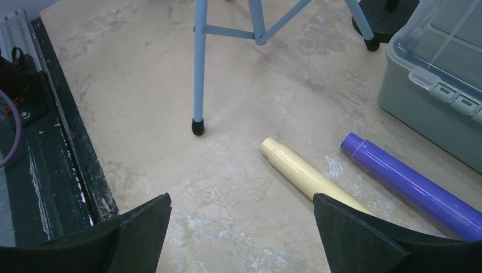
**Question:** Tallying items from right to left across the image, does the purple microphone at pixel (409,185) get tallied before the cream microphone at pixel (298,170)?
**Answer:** Yes.

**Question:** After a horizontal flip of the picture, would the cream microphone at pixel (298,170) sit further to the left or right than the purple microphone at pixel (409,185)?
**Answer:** Right.

